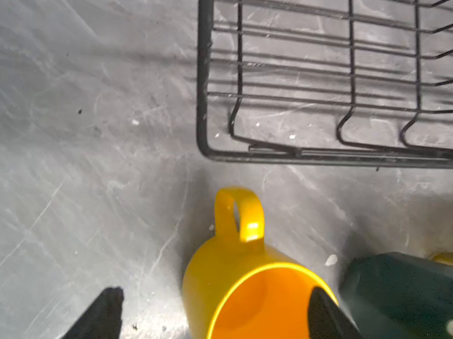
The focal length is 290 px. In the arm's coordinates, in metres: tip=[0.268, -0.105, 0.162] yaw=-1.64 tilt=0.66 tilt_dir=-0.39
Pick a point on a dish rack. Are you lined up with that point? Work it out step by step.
Dish rack: pixel (424, 23)
Going straight down, the gripper lands at: (168, 234)
Offset right in the image ≈ 0.273 m
Offset up in the image ≈ 0.199 m
Image right, in the arm's axes = (cos(yaw), sin(yaw)) = (cos(-1.64), sin(-1.64)) = (-0.069, -0.998)
Image up, in the arm's axes = (-sin(yaw), cos(yaw)) = (0.998, -0.069)
Move = offset right × image right + offset up × image up = 0.273 × (-0.069, -0.998) + 0.199 × (0.998, -0.069) = (0.180, -0.286) m
Target = tip + move = (0.268, -0.105) + (0.180, -0.286) = (0.448, -0.391) m
Length of the move = √(0.180² + (-0.286)²) = 0.338 m
Lined up (within 0.02 m)? 0.338 ≥ 0.02, so no
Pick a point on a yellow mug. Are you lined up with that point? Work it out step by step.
Yellow mug: pixel (225, 275)
Going straight down, the gripper lands at: (168, 234)
Offset right in the image ≈ 0.026 m
Offset up in the image ≈ -0.011 m
Image right, in the arm's axes = (cos(yaw), sin(yaw)) = (cos(-1.64), sin(-1.64)) = (-0.069, -0.998)
Image up, in the arm's axes = (-sin(yaw), cos(yaw)) = (0.998, -0.069)
Move = offset right × image right + offset up × image up = 0.026 × (-0.069, -0.998) + (-0.011) × (0.998, -0.069) = (-0.013, -0.025) m
Target = tip + move = (0.268, -0.105) + (-0.013, -0.025) = (0.255, -0.130) m
Length of the move = √((-0.013)² + (-0.025)²) = 0.028 m
Lined up (within 0.02 m)? 0.028 ≥ 0.02, so no
